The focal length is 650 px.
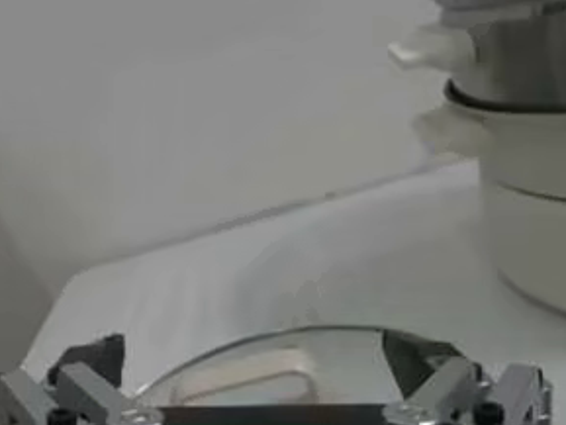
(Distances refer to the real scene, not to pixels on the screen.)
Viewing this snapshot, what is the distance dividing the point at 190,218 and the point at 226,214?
4.3 centimetres

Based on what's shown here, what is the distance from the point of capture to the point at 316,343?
0.489m

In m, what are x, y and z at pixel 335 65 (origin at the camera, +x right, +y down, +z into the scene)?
(0.058, -0.166, 0.732)

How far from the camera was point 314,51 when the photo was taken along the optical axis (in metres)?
0.726

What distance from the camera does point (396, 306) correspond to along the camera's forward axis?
1.678ft

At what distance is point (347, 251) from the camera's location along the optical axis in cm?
62.5

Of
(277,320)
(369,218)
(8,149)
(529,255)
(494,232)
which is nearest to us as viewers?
(529,255)

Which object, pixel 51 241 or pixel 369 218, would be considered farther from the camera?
pixel 51 241

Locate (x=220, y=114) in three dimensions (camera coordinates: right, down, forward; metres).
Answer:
(-0.074, -0.114, 0.742)

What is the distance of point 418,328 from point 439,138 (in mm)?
137

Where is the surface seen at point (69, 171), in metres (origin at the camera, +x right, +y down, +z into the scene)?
(-0.258, -0.050, 0.754)

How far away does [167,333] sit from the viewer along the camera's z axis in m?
0.563

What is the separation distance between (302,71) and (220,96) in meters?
0.098

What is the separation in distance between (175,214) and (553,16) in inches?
20.29

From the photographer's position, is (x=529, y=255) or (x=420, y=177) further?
(x=420, y=177)

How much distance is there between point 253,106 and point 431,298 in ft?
1.091

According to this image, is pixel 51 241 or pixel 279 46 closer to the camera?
pixel 279 46

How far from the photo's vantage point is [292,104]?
0.743 meters

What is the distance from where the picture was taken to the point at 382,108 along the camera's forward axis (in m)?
0.751

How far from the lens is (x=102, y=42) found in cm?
71.0

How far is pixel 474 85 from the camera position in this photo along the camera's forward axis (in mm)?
431

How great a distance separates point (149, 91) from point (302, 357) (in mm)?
457

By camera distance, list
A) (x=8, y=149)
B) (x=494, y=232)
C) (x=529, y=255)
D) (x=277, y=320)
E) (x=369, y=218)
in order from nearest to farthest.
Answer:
(x=529, y=255) < (x=494, y=232) < (x=277, y=320) < (x=369, y=218) < (x=8, y=149)
